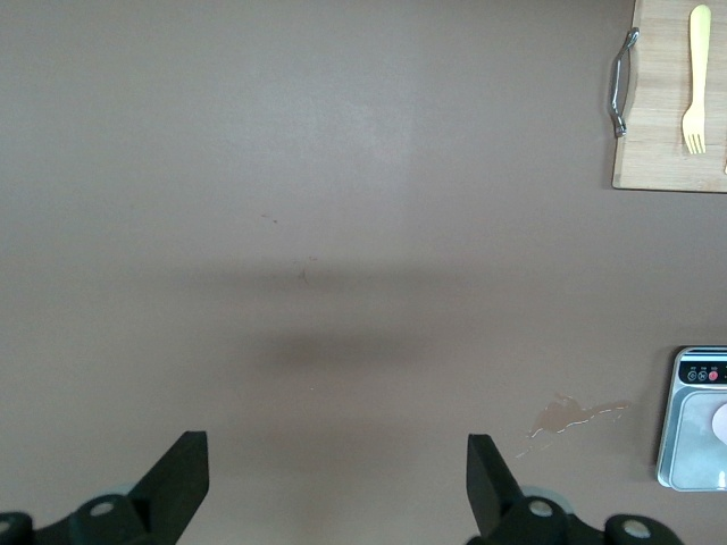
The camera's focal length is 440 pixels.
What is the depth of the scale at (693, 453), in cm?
60.6
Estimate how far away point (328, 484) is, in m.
0.590
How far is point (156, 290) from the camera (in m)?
0.527
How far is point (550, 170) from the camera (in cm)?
53.0
